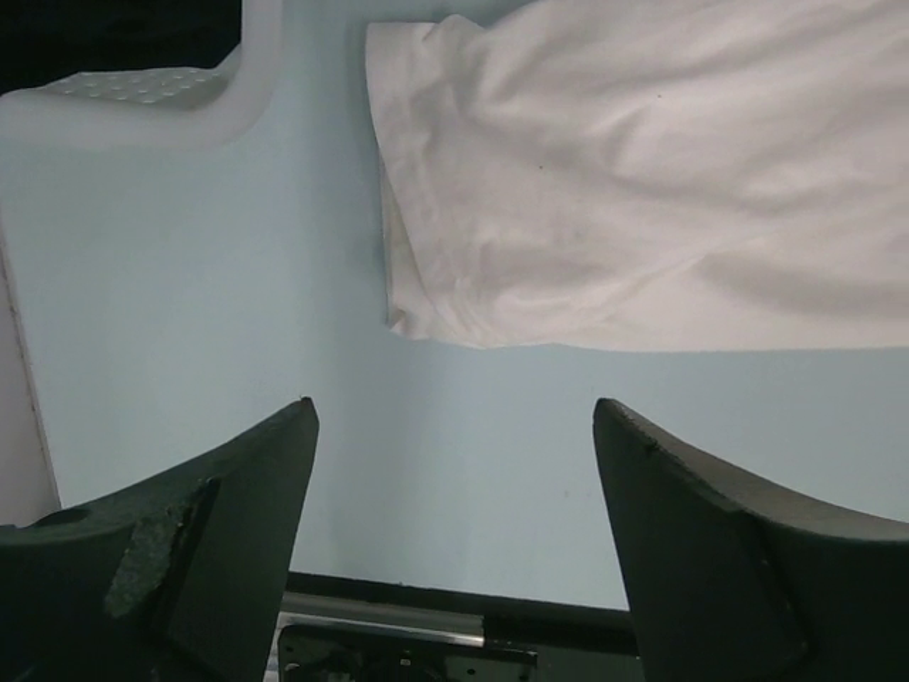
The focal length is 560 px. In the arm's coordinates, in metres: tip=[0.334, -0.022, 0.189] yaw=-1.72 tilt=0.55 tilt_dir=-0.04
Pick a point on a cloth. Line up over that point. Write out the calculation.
Cloth: pixel (617, 174)
Spot straight below the gripper: (475, 284)
Offset right in the image ≈ 0.067 m
Offset up in the image ≈ 0.056 m
Image right, in the arm's axes = (cos(yaw), sin(yaw)) = (cos(-1.72), sin(-1.72)) = (-0.149, -0.989)
Image up, in the arm's axes = (-sin(yaw), cos(yaw)) = (0.989, -0.149)
Move = offset right * image right + offset up * image up = 0.067 * (-0.149, -0.989) + 0.056 * (0.989, -0.149) = (0.045, -0.075) m
New position = tip + move = (0.334, -0.022) + (0.045, -0.075) = (0.379, -0.097) m
Distance to move = sqrt(0.045^2 + (-0.075)^2) = 0.087 m
Lined up already (within 0.02 m)? 0.087 >= 0.02, so no
